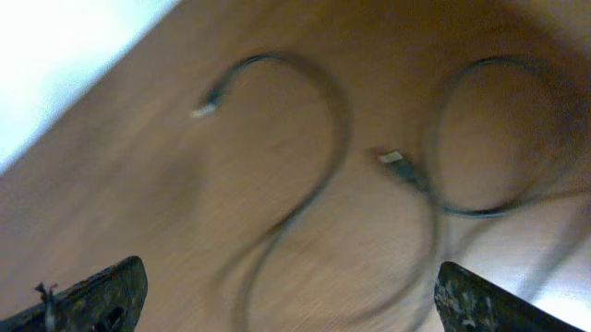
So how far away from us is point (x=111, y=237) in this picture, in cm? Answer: 31.3 cm.
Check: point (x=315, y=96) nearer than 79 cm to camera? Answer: yes
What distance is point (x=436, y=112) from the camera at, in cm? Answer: Maybe 29.9 cm.
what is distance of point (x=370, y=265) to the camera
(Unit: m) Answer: Estimated at 0.280 m.
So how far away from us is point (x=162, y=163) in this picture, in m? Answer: Depth: 0.322 m.
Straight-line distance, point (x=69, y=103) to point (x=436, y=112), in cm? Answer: Just about 41.0 cm.
